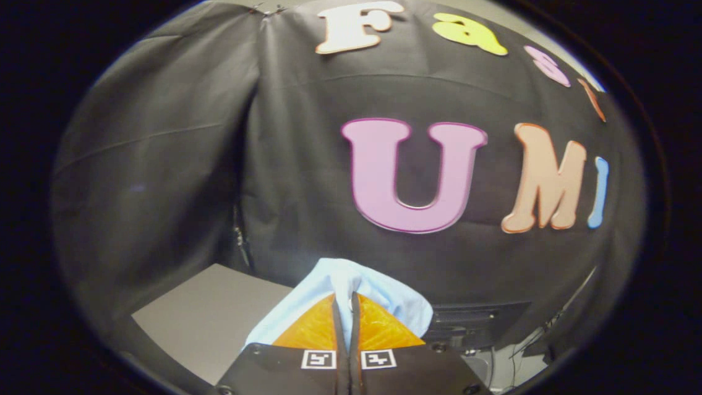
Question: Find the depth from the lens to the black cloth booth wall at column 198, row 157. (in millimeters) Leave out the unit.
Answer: 407

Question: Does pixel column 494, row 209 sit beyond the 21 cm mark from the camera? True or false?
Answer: True.

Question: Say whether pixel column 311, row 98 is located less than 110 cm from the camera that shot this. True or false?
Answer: True.

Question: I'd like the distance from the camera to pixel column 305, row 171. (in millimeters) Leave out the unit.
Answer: 520

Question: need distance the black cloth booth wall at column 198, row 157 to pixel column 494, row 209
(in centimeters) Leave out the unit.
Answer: 75.2

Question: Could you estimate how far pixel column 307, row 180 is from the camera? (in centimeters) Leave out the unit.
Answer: 52.4

